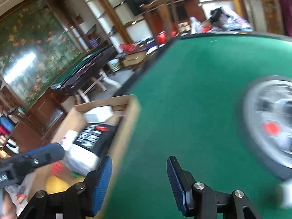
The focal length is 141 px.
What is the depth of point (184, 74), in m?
0.33
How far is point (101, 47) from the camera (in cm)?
283.1
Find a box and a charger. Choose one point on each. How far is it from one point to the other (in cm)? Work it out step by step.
Box: pixel (132, 114), depth: about 27.9 cm
Charger: pixel (99, 114), depth: about 30.1 cm
Offset in the image plane: about 7.4 cm
Depth offset = 30.1 - 27.9 = 2.2 cm
Total distance = sqrt(offset in the image plane^2 + depth offset^2) = sqrt(7.4^2 + 2.2^2) = 7.7 cm
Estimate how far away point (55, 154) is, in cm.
13.8
